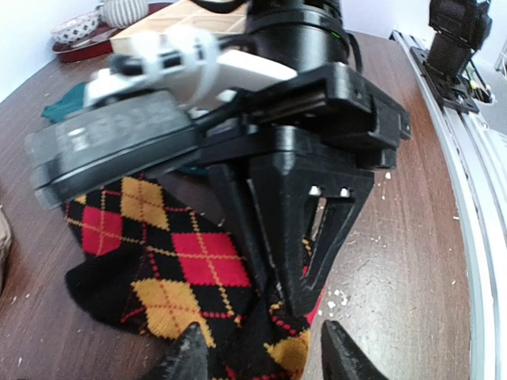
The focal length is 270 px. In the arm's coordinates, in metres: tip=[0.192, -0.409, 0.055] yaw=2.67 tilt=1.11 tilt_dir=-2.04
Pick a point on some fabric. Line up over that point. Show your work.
Fabric: pixel (161, 271)
Where the gripper would land: (263, 339)
Error right in the picture ~ -0.058 m
Error up in the picture ~ 0.038 m
Picture right, in the arm's axes = (cos(yaw), sin(yaw)) = (cos(2.67), sin(2.67)) = (-0.891, 0.454)
Picture up, in the arm's axes = (-sin(yaw), cos(yaw)) = (-0.454, -0.891)
Move = error right * picture right + error up * picture up = -0.058 * (-0.891, 0.454) + 0.038 * (-0.454, -0.891) = (0.034, -0.060) m
New position = tip + move = (0.192, -0.409) + (0.034, -0.060) = (0.226, -0.469) m
Distance to move = sqrt(0.034**2 + (-0.060)**2) = 0.069 m
Lined up to begin with (within 0.02 m)? 0.069 >= 0.02, so no
